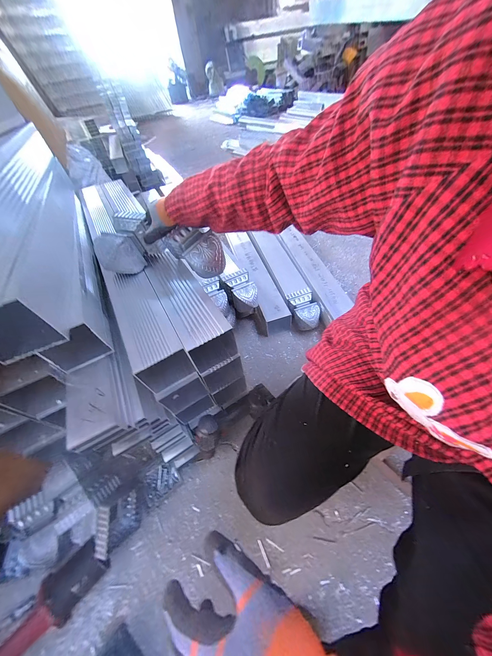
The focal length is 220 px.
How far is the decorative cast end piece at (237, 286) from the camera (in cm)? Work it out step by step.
Edges: (225, 273), (253, 308)
Real size ~ 16.9 cm
Size in the image = sqrt((253 - 225)**2 + (308 - 273)**2) = 45 px
Depth = focal length * real size / size in the image = 220 * 16.9 / 45 = 82.6 cm
